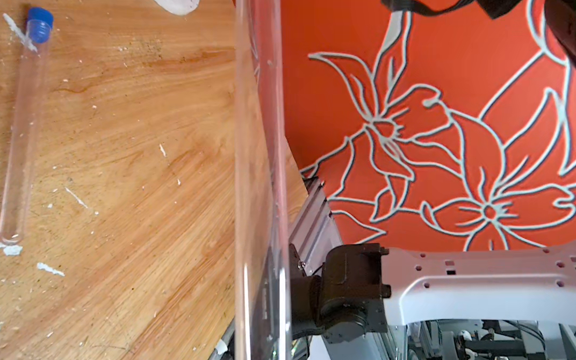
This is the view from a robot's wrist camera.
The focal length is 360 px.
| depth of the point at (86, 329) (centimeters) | 24.1 |
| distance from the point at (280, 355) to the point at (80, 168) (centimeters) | 24.2 |
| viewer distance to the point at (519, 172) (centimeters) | 61.4 |
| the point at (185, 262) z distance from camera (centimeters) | 34.3 |
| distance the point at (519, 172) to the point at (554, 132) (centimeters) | 7.4 |
